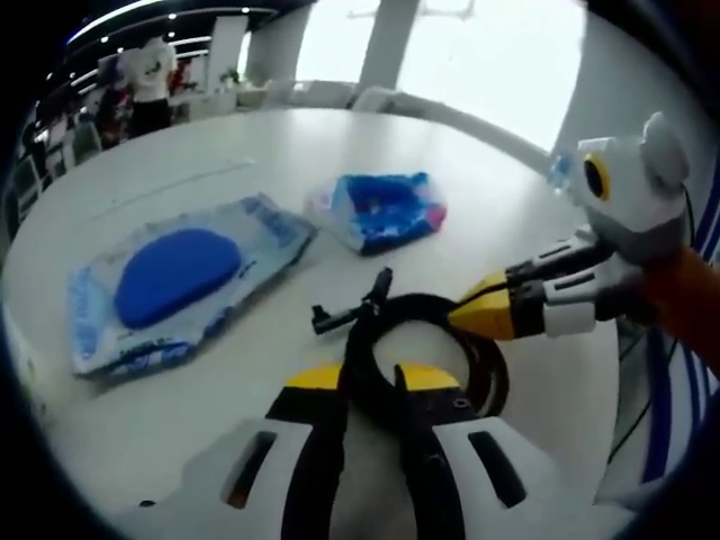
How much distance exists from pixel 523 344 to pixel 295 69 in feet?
15.61

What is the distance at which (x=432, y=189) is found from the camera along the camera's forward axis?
277 mm

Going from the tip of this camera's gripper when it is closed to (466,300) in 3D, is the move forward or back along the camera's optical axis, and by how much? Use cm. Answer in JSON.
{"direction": "forward", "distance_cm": 3.1}

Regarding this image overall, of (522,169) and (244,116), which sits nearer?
(244,116)

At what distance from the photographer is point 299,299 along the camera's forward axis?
15.4cm

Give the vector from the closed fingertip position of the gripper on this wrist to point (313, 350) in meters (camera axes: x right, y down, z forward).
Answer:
(-0.030, 0.000, 0.005)

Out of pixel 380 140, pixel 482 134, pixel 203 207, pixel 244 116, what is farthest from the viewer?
pixel 482 134

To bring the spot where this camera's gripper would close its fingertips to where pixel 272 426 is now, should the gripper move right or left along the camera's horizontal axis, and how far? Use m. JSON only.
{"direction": "left", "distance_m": 0.029}

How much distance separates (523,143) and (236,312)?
7.237ft

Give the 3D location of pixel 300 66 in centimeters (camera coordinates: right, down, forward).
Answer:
(-119.0, -340.6, 297.0)

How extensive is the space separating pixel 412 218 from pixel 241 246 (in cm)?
16.5

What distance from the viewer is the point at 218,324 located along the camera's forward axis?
121 millimetres

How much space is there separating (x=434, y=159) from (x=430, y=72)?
220.9 cm

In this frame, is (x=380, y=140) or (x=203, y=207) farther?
(x=380, y=140)

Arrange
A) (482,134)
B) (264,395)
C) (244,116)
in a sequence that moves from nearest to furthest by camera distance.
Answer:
(264,395) → (244,116) → (482,134)

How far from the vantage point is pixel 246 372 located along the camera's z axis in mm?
108

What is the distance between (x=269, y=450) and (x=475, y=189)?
480 mm

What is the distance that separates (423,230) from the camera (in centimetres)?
24.3

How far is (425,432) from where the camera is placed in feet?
0.20

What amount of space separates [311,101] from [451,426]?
258.5 centimetres

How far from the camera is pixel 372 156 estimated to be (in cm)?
42.0

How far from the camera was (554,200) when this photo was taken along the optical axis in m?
0.66

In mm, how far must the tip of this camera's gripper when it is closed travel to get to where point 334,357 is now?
19

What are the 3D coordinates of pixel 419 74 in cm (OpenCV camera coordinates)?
(52.6, -200.6, 191.8)

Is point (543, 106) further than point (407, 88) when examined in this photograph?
No

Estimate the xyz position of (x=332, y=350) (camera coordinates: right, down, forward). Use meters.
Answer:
(-0.022, 0.051, 0.132)

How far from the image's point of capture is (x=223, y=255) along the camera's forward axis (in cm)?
15.2
